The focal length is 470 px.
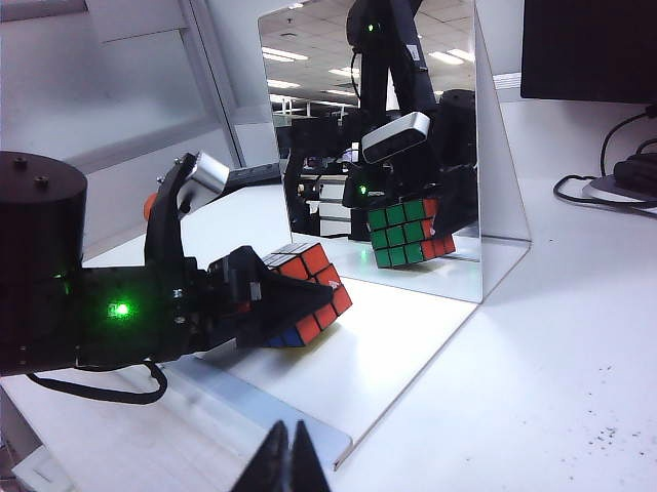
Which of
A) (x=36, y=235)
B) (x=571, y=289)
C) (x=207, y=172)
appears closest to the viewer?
(x=36, y=235)

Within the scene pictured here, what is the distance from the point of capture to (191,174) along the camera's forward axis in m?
0.289

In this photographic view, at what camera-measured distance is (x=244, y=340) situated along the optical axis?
296 mm

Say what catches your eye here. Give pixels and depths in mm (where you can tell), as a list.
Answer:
- cube (317,258): 337 mm
- mirror (339,123)

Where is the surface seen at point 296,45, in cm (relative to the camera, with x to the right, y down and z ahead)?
(-3.3, -17.1, 40.3)

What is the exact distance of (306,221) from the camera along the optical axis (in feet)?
1.492

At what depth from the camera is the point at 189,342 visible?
10.98 inches

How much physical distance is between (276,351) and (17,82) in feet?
2.055

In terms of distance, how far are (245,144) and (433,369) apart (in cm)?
81.8

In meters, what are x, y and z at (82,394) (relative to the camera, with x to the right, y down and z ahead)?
(-0.152, 0.090, 0.283)

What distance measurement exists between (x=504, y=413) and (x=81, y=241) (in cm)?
23.4

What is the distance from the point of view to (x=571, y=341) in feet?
0.926

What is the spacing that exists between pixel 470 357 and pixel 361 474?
10.2cm

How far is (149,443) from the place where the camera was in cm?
28.3

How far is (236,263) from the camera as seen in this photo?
10.27 inches

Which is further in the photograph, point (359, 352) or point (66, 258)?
point (359, 352)

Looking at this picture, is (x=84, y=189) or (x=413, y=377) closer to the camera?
(x=84, y=189)

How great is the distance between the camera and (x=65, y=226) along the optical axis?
0.217 metres
